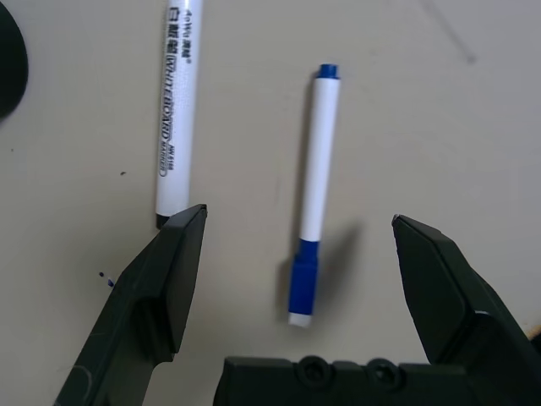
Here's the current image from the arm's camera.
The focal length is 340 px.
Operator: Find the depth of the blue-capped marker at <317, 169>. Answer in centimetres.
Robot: 13.6cm from the camera.
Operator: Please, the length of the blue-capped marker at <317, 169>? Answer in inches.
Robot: around 4.5in
